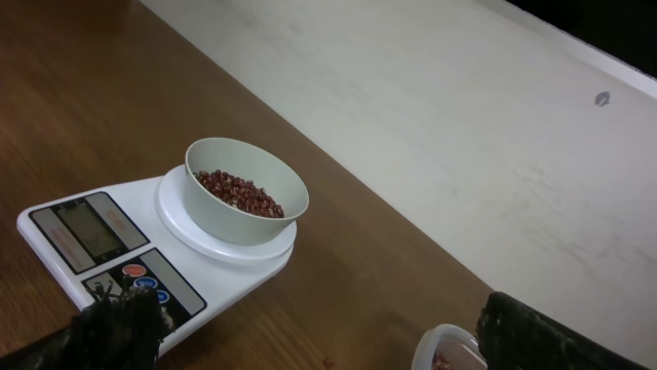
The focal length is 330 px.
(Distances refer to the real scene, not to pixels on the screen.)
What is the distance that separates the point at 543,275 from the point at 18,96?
0.766m

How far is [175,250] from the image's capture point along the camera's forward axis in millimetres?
279

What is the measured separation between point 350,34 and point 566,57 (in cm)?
35.7

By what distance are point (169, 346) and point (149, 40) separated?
683 millimetres

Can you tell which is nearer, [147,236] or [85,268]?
[85,268]

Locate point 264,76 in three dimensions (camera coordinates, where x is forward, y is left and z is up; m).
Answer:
(0.753, 0.139, 0.243)

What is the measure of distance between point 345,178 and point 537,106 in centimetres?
33.8

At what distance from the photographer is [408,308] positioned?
1.375ft

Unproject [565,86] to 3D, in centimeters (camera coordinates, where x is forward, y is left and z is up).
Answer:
(49.1, -35.6, 14.5)

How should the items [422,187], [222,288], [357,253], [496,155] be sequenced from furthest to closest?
[422,187], [496,155], [357,253], [222,288]

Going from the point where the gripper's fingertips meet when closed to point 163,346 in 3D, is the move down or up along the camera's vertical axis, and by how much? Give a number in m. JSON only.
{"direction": "down", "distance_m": 0.074}

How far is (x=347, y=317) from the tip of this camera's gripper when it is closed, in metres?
0.280

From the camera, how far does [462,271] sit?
23.07 inches

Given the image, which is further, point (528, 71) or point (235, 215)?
point (528, 71)

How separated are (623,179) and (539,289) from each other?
21.1 centimetres

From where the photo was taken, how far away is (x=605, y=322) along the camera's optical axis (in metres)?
0.517

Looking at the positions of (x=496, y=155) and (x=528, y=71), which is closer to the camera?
(x=528, y=71)

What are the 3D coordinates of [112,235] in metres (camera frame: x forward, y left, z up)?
(0.263, 0.170, -0.041)

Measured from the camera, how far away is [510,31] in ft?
1.684

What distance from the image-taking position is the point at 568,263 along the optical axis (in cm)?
52.8

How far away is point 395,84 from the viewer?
61.5 cm

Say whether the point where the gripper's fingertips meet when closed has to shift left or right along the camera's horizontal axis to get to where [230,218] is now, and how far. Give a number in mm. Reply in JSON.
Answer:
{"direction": "left", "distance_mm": 77}

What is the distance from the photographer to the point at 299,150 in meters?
0.642

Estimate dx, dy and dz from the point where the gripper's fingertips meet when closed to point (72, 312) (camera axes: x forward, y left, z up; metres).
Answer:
(0.129, 0.172, -0.053)

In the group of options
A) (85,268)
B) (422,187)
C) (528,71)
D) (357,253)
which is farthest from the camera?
(422,187)

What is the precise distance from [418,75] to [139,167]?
46.9 centimetres

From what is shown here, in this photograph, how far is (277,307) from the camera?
31.6 cm
